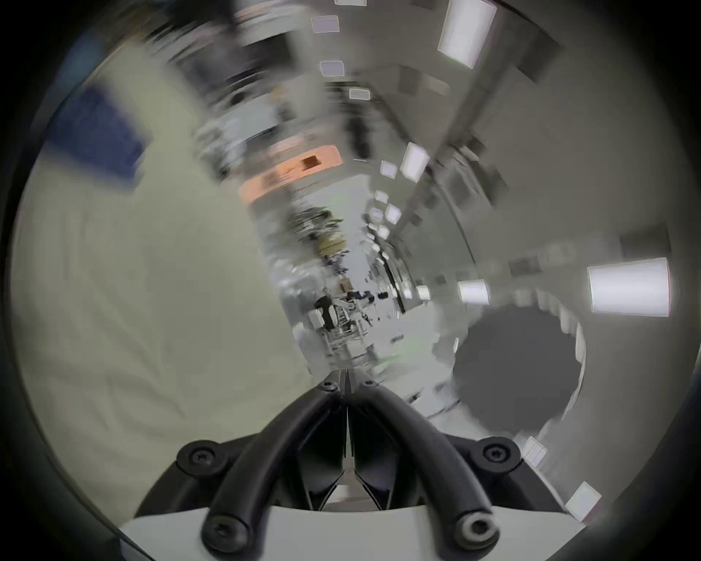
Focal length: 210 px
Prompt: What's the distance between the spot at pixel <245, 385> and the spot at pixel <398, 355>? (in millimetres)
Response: The distance is about 3657 millimetres.

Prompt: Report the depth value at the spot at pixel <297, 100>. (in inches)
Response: Looks like 209.1 inches.

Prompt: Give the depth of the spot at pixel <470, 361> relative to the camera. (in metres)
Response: Estimated at 1.068 metres.

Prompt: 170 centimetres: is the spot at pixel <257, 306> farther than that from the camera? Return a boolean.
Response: false

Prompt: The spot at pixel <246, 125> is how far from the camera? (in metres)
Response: 2.003 metres.

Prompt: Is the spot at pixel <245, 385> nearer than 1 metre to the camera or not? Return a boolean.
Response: true

